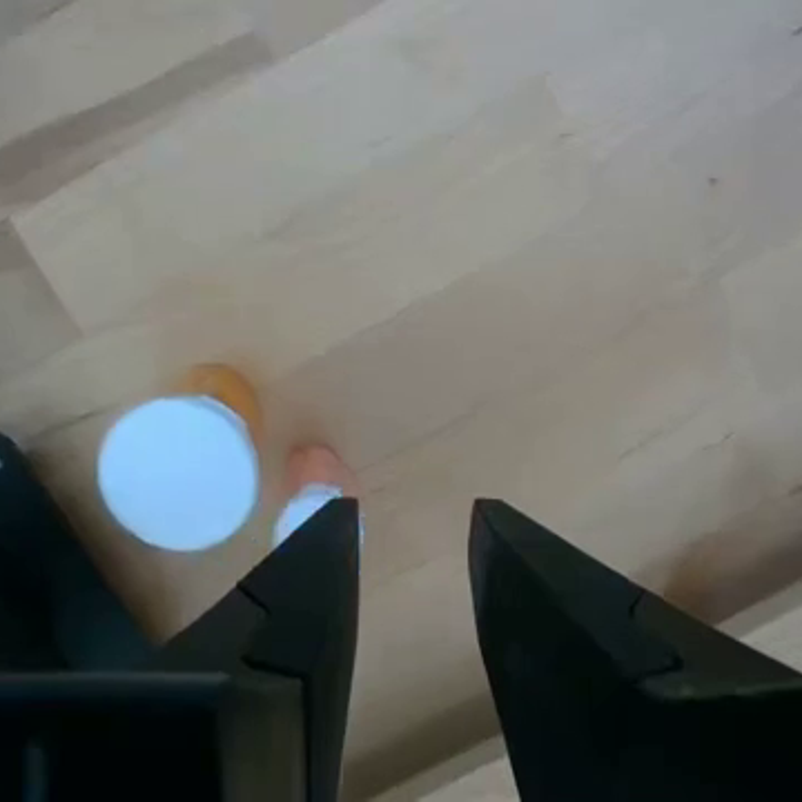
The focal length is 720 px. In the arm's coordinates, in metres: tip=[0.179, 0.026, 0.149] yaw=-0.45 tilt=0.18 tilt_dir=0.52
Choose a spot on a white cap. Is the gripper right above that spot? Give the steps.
White cap: pixel (177, 468)
Where the gripper would land: (333, 372)
Gap right in the picture ≈ -0.050 m
Gap up in the picture ≈ -0.016 m
Picture right, in the arm's axes = (cos(yaw), sin(yaw)) = (cos(-0.45), sin(-0.45)) = (0.900, -0.435)
Picture up, in the arm's axes = (-sin(yaw), cos(yaw)) = (0.435, 0.900)
Move = gap right * picture right + gap up * picture up = -0.050 * (0.900, -0.435) + (-0.016) * (0.435, 0.900) = (-0.052, 0.007) m
New position = tip + move = (0.179, 0.026) + (-0.052, 0.007) = (0.127, 0.033) m
Length of the move = sqrt((-0.052)^2 + 0.007^2) = 0.052 m
Lined up (within 0.02 m)? 0.052 >= 0.02, so no
